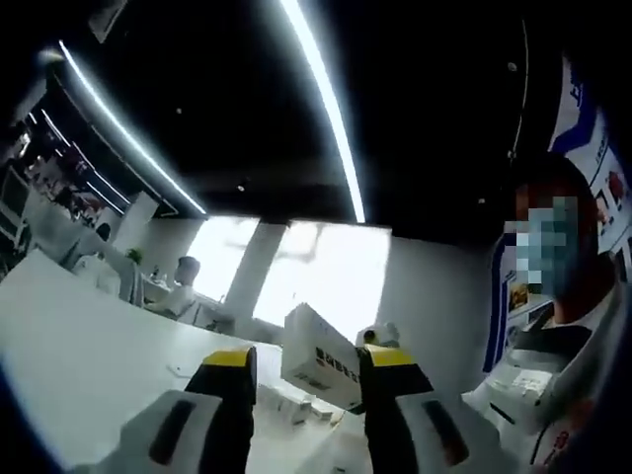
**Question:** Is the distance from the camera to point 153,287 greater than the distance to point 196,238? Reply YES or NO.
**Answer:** NO

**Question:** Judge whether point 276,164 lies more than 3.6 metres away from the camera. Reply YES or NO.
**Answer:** NO

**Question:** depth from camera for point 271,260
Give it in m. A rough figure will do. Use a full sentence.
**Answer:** Measured from the camera, point 271,260 is 3.3 metres away.

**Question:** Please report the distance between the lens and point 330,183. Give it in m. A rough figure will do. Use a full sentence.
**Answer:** Point 330,183 sits 2.9 metres from the camera.

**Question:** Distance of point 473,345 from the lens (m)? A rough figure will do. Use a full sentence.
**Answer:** As far as I can tell, point 473,345 is 1.8 metres from the camera.

